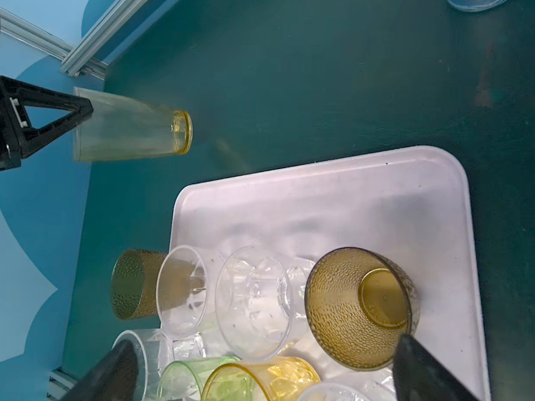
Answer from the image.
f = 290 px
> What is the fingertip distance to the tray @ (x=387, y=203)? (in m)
0.219 metres.
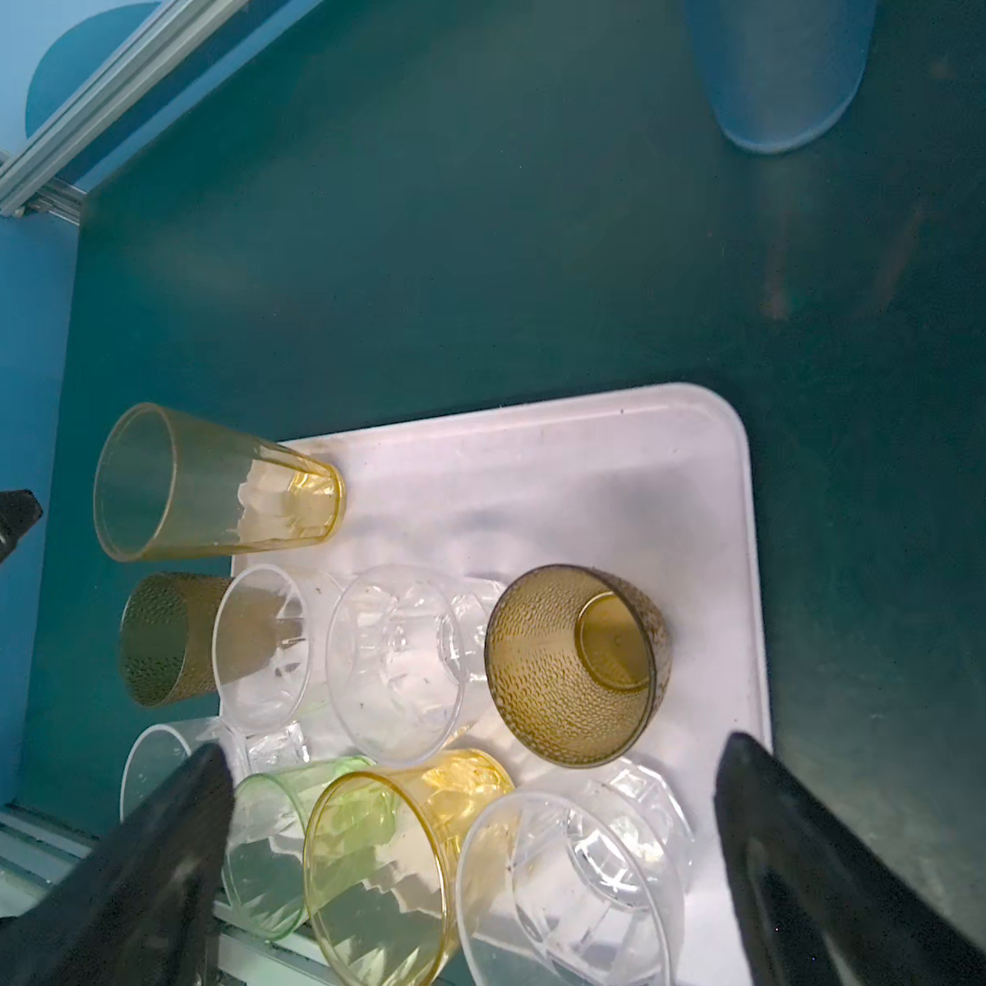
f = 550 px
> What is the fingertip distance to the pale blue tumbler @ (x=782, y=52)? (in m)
0.288 metres.
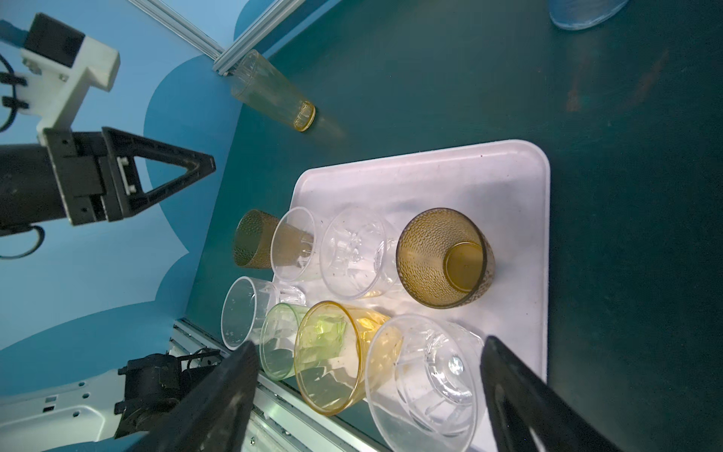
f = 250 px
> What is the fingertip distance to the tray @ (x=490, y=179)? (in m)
0.232 metres.
